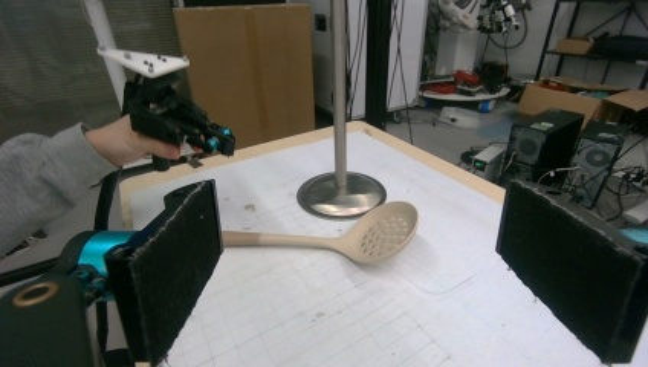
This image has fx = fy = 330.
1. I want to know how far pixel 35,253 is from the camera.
About 154.2 centimetres.
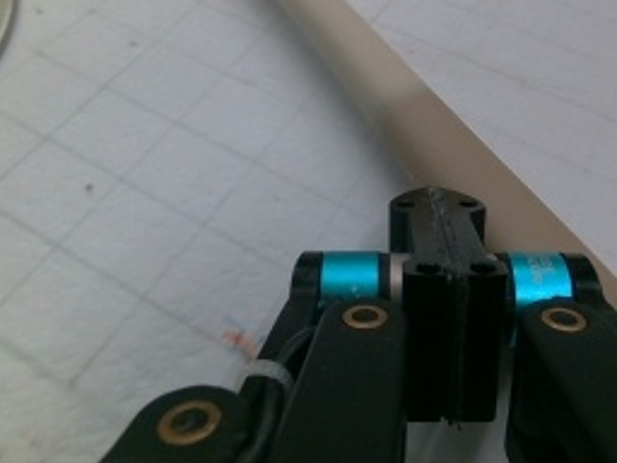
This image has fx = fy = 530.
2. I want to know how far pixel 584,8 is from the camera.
About 15.0 centimetres.
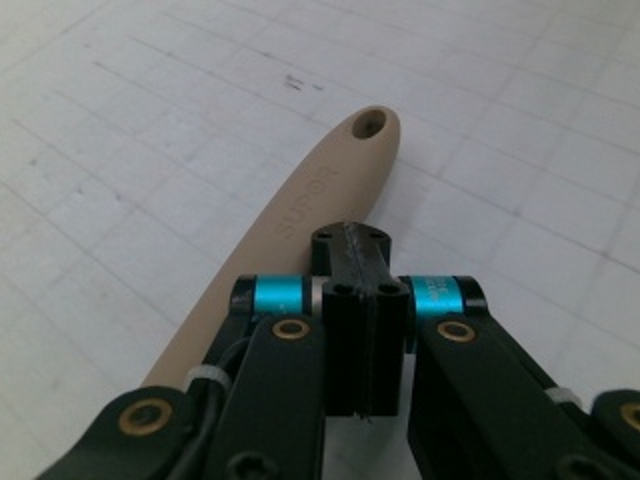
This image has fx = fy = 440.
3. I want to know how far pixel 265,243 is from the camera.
About 9.7 centimetres.
